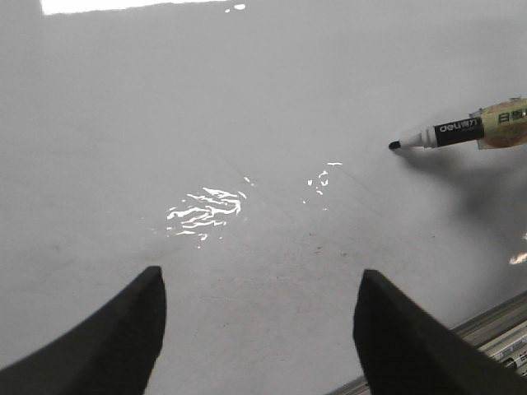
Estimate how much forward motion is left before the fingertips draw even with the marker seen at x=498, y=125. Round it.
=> Looks like 6 in.
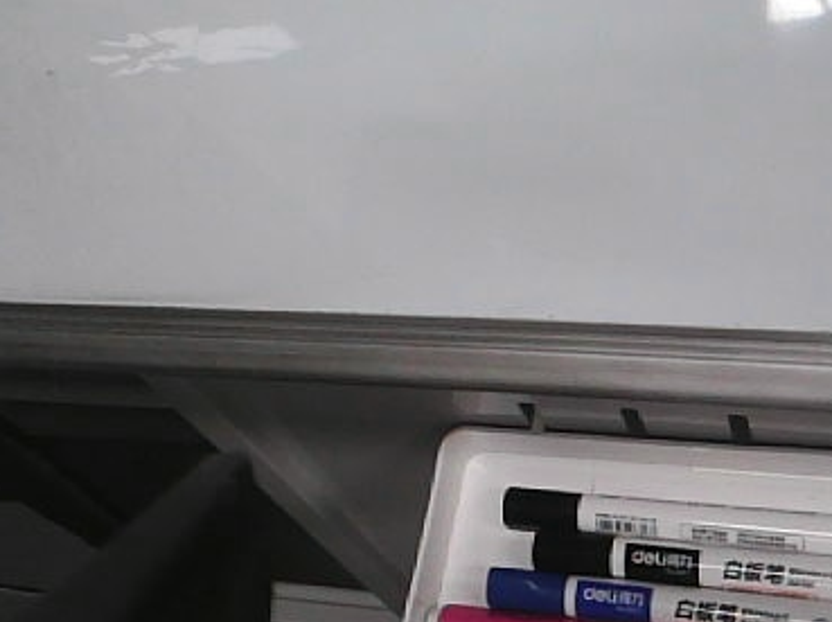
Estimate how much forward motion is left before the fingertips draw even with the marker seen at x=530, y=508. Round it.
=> Looks like 11 in.
